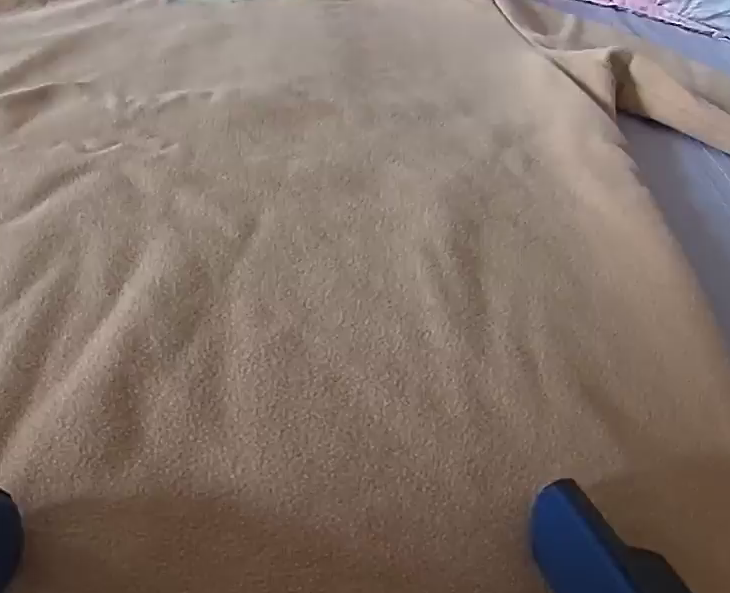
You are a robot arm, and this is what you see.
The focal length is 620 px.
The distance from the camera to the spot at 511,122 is 24.4 cm.
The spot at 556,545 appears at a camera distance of 10.4 cm.
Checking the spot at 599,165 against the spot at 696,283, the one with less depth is the spot at 696,283.
